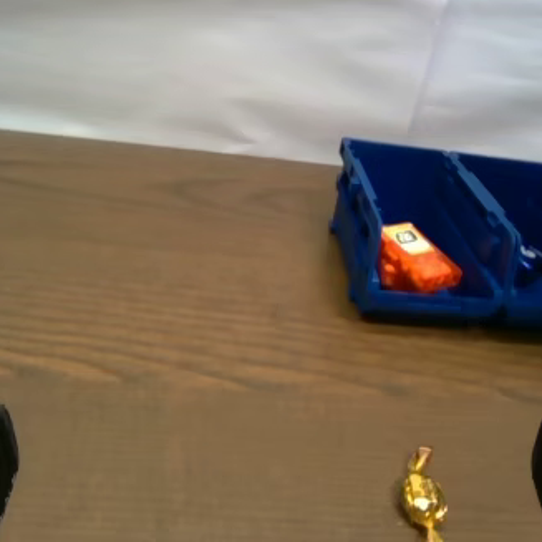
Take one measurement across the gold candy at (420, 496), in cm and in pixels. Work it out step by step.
True size: about 2.1 cm
Opposite edges: (401, 502), (441, 491)
Apparent size = sqrt((441 - 401)^2 + (502 - 491)^2) = 41 px
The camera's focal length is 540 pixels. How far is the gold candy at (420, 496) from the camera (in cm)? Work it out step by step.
Distance from the camera = focal length * true size / apparent size = 540 * 2.1 / 41 = 27.7 cm
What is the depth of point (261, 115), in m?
0.591
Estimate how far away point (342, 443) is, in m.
0.301
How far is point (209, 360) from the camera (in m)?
0.341
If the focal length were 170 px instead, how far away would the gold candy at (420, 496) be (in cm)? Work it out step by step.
Distance from the camera = focal length * true size / apparent size = 170 * 2.1 / 41 = 8.7 cm
